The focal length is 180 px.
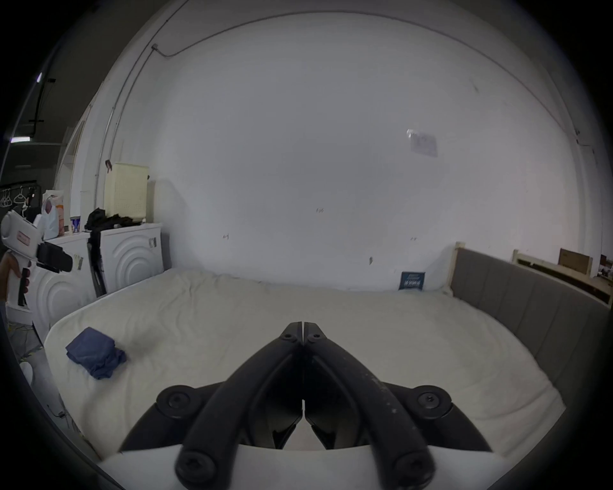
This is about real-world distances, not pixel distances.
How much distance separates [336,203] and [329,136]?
439mm

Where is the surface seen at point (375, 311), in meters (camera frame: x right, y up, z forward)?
(0.320, -0.310, 0.774)

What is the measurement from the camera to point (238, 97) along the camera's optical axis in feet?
3.33

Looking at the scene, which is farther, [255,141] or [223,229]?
[223,229]

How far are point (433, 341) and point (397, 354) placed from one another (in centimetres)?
17.6

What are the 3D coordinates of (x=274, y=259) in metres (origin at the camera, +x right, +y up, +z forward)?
(-0.212, -0.090, 1.161)

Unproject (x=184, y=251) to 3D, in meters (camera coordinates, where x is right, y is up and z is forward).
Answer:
(-0.999, -0.046, 1.271)

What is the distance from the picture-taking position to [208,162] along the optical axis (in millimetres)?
1133

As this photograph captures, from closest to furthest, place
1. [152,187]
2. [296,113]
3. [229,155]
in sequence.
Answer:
[296,113], [229,155], [152,187]

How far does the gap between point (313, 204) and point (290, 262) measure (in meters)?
0.39

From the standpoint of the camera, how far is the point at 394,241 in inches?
41.24

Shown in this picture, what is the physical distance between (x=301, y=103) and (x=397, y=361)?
4.780 ft

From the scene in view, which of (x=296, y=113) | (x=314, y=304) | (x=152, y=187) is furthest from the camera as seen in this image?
(x=152, y=187)

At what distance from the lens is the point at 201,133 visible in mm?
1103

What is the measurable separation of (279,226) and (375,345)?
0.85 meters

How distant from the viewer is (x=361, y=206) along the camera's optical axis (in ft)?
3.43

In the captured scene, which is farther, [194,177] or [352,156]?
[194,177]

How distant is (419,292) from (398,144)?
0.95 meters

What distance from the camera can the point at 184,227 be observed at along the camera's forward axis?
1.24m

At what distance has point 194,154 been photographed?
1.14m

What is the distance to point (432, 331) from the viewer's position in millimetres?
563

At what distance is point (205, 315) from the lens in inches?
25.27
